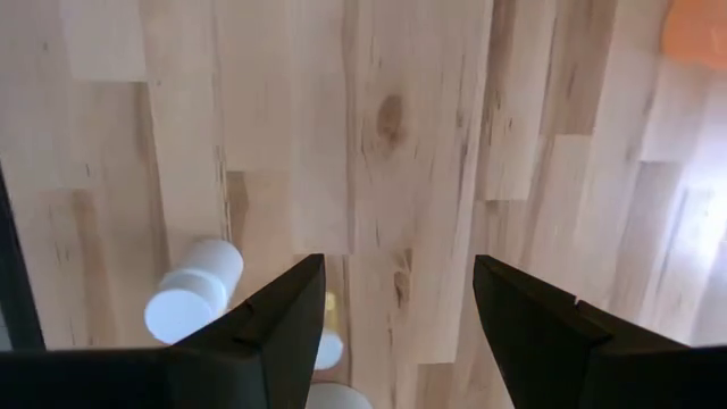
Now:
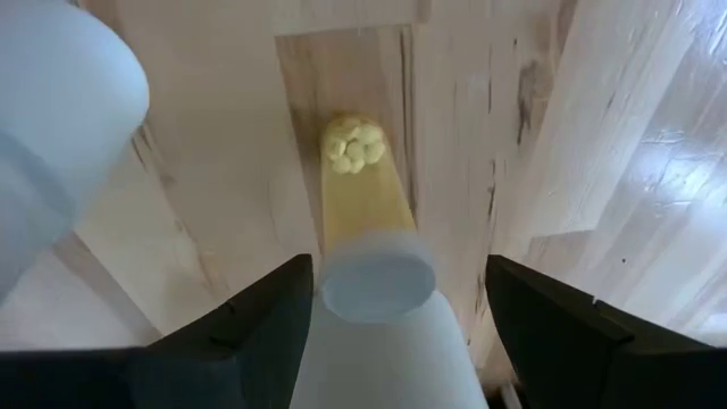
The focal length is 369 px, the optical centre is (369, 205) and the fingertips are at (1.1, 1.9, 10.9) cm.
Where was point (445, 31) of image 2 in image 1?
[360, 258]
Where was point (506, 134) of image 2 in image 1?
[392, 302]
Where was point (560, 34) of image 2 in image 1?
[408, 261]
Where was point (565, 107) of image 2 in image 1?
[417, 292]
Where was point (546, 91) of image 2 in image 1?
[407, 284]
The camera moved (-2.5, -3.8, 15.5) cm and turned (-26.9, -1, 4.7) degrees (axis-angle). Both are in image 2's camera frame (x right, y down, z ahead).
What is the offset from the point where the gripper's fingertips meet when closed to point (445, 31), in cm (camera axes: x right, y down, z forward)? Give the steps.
Match in image 1: (360, 258)
Lens distortion: small
With the camera's turn undone = (360, 258) rotated by (26.9, 1, -4.7) degrees = (363, 80)
Disparity in x = 363 - 445 = -82 px
Pixels from centre = 363 - 369 = -6 px
Depth = (focal length × move right - pixels from centre × move ahead) / disparity = (369 × (-2.5) - (-6) × 15.5) / (-82) = (-922.5 - (-93)) / (-82) = -829.5 / (-82) = 10.1 cm
Right of the camera = (x - centre x) × depth / focal length = (445 - 369) × 10.1 / 369 = 2.1 cm
Down from the camera = (y - centre y) × depth / focal length = (31 - 205) × 10.1 / 369 = -4.8 cm
From the fingertips = (right, down, depth) - fingertips = (2.1, -4.8, 10.1) - (1.1, 1.9, 10.9) = (1.0, -6.7, -0.8) cm
If I closed now, would that point be between the fingertips? no
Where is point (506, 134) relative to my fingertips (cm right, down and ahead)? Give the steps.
Match in image 1: (392, 302)
Lens distortion: small
With the camera's turn undone = (392, 302) rotated by (26.9, 1, -4.7) degrees = (399, 123)
Disparity in x = 399 - 506 = -107 px
Pixels from centre = 399 - 369 = 30 px
Depth = (focal length × move right - pixels from centre × move ahead) / disparity = (369 × (-2.5) - 30 × 15.5) / (-107) = (-922.5 - 465) / (-107) = -1387.5 / (-107) = 13.0 cm
Right of the camera = (x - centre x) × depth / focal length = (506 - 369) × 13.0 / 369 = 4.8 cm
Down from the camera = (y - centre y) × depth / focal length = (134 - 205) × 13.0 / 369 = -2.5 cm
From the fingertips = (right, down, depth) - fingertips = (4.8, -2.5, 13.0) - (1.1, 1.9, 10.9) = (3.7, -4.4, 2.1) cm
If I closed now, would that point be between the fingertips? no
